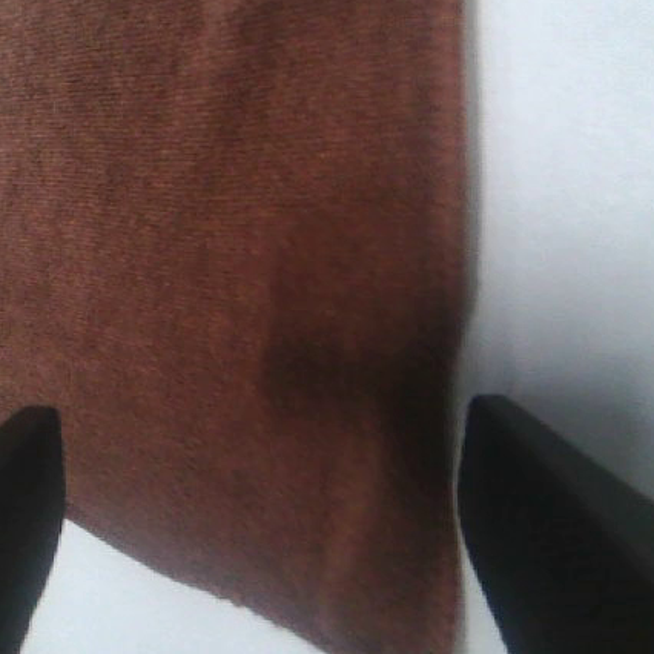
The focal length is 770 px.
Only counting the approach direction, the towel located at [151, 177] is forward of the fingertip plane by 6 cm.
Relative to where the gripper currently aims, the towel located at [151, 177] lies 2 cm to the left and 3 cm up.
